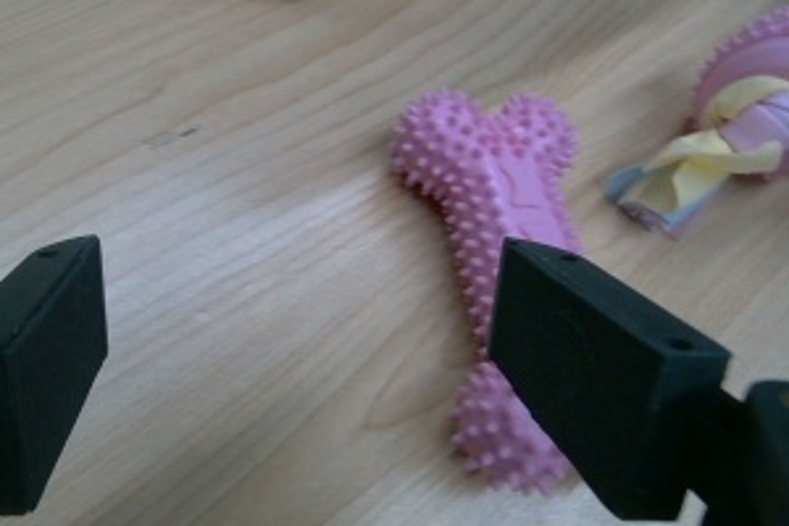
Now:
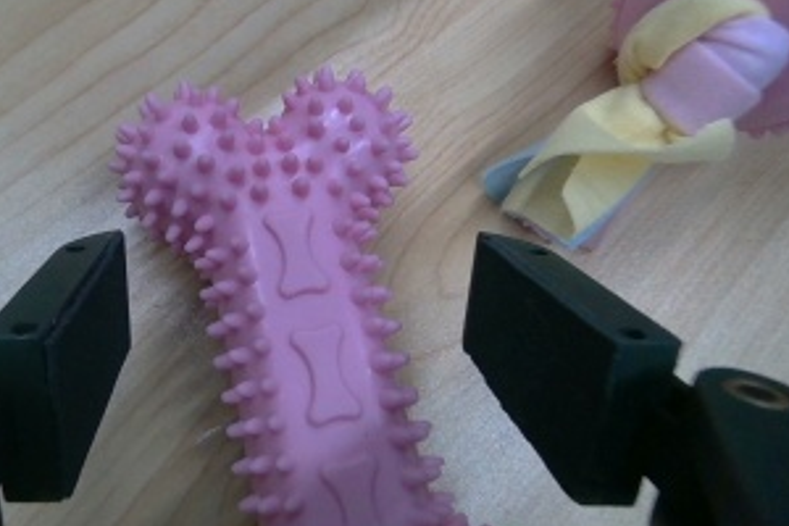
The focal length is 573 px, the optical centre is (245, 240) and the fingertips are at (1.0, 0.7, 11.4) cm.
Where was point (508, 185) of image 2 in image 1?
[626, 186]
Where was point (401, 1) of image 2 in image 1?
[546, 73]
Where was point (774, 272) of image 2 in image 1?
out of view
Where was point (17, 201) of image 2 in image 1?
[308, 152]
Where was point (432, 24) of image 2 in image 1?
[567, 90]
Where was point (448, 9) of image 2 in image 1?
[578, 82]
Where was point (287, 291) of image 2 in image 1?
[517, 203]
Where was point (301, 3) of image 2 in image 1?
[481, 65]
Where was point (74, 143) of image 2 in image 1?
[343, 124]
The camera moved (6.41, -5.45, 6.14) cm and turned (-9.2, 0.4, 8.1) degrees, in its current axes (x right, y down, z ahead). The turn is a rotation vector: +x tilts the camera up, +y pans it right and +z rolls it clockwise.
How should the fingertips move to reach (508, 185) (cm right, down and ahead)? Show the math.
Same point in image 1: (626, 186)
Lens distortion: small
Corrected for the turn = (626, 186) rotated by (9.2, -0.4, -8.1) degrees = (616, 36)
Shift in y = 36 − 185 = -149 px
Pixels from centre = 36 − 240 = -204 px
Depth = (focal length × move down − pixels from centre × move ahead) ÷ shift = (573 × (-5.45) − (-204) × 6.14) ÷ (-149) = (-3122.85 − (-1252.56)) ÷ (-149) = -1870.29 ÷ (-149) = 12.6 cm
Right of the camera = (x − centre x) × depth ÷ focal length = (508 − 245) × 12.6 ÷ 573 = 5.8 cm
Down from the camera = (y − centre y) × depth ÷ focal length = (185 − 240) × 12.6 ÷ 573 = -1.2 cm
Offset = (right, down, depth) − fingertips = (5.8, -1.2, 12.6) − (1.0, 0.7, 11.4) = (4.8, -1.9, 1.2) cm
Would closing now pinch that exact spot? no
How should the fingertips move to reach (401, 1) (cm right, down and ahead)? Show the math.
Same point in image 1: (546, 73)
Lens distortion: small
Corrected for the turn = (546, 73) rotated by (9.2, -0.4, -8.1) degrees = (527, -76)
Shift in x = 527 − 401 = 126 px
Pixels from centre = 527 − 245 = 282 px
Depth = (focal length × move right − pixels from centre × move ahead) ÷ shift = (573 × 6.41 − 282 × 6.14) ÷ 126 = (3672.93 − 1731.48) ÷ 126 = 1941.45 ÷ 126 = 15.4 cm
Right of the camera = (x − centre x) × depth ÷ focal length = (401 − 245) × 15.4 ÷ 573 = 4.2 cm
Down from the camera = (y − centre y) × depth ÷ focal length = (1 − 240) × 15.4 ÷ 573 = -6.4 cm
Offset = (right, down, depth) − fingertips = (4.2, -6.4, 15.4) − (1.0, 0.7, 11.4) = (3.2, -7.1, 4.0) cm
Would closing now pinch that exact spot? no
